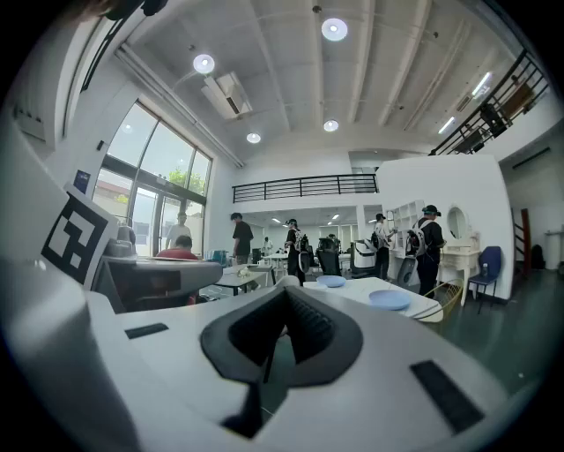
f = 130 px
Estimate the distance from the camera to the point at (248, 107).

It's roughly 3.29 metres from the lens.

What's the length of the vector from the point at (166, 207) to the point at (174, 184)?

They're about 0.72 metres apart.

Tell me the distance from the viewpoint to the point at (174, 184).

Maybe 3.16 metres.

